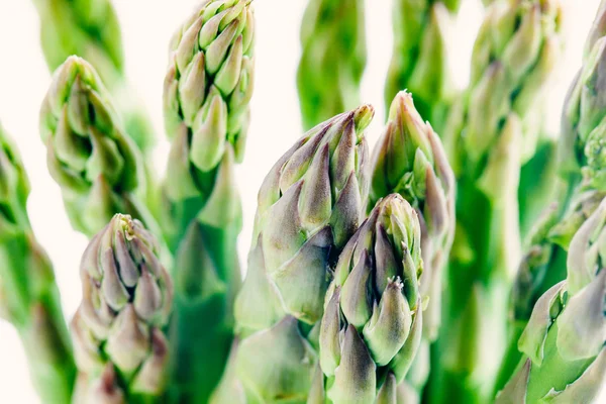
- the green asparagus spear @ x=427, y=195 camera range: 9 inches
